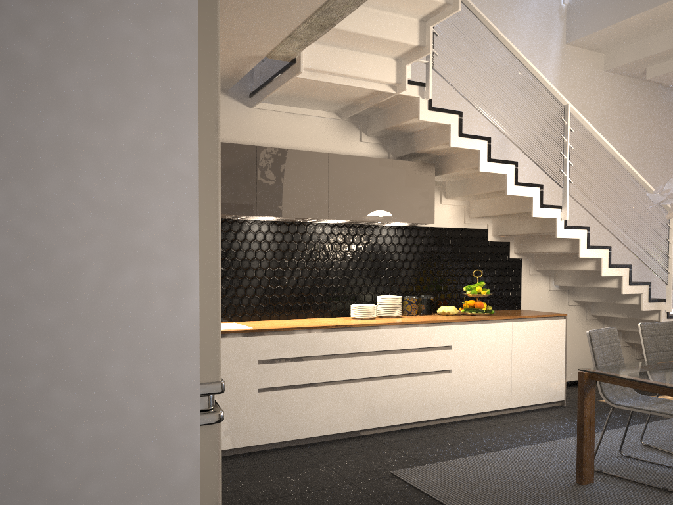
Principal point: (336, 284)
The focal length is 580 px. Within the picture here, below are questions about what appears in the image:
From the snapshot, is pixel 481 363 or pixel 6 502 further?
pixel 481 363

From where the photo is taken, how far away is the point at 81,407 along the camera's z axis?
17.6 inches

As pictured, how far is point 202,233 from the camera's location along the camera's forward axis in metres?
0.64

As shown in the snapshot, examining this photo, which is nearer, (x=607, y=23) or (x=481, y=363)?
(x=481, y=363)

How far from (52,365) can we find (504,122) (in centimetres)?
474

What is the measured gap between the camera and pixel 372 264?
17.2 feet

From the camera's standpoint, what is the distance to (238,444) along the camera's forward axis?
13.5 feet

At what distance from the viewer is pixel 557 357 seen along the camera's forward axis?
553 cm

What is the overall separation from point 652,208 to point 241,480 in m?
4.56

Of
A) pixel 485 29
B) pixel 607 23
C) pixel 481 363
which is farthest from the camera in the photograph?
pixel 607 23

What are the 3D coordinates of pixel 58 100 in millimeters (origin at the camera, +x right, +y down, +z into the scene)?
(-207, -137, 434)

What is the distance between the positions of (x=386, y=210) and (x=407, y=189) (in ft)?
0.94

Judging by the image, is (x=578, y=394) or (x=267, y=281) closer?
(x=578, y=394)

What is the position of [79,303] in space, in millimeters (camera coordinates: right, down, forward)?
(-196, 14, 445)

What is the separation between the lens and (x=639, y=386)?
327 cm

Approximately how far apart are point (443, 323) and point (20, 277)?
15.3 feet

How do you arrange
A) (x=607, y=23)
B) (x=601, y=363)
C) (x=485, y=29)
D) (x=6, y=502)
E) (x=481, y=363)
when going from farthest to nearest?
(x=607, y=23) → (x=481, y=363) → (x=485, y=29) → (x=601, y=363) → (x=6, y=502)

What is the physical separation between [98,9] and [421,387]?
4582mm

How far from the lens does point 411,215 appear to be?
16.5ft

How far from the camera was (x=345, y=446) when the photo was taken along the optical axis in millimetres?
4315

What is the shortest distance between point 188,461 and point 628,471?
13.2 ft

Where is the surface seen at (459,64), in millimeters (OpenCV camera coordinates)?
(941, -1692, 4470)

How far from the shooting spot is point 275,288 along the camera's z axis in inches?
190
